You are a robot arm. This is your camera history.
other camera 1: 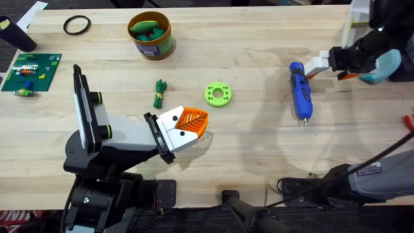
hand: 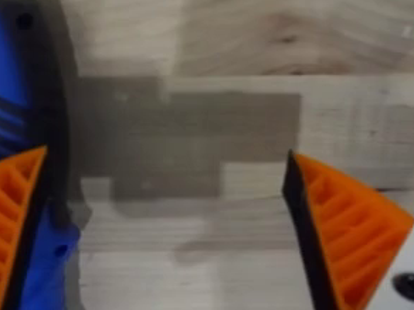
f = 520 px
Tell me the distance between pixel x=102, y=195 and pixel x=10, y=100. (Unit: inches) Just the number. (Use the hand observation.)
3
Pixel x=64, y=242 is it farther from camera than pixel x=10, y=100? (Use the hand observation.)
Yep.
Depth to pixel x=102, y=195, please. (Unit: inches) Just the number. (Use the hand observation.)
10
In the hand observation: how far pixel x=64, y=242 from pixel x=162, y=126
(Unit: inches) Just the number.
3
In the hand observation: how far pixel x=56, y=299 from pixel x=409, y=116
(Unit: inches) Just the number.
7
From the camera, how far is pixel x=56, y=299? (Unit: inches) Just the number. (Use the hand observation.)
9
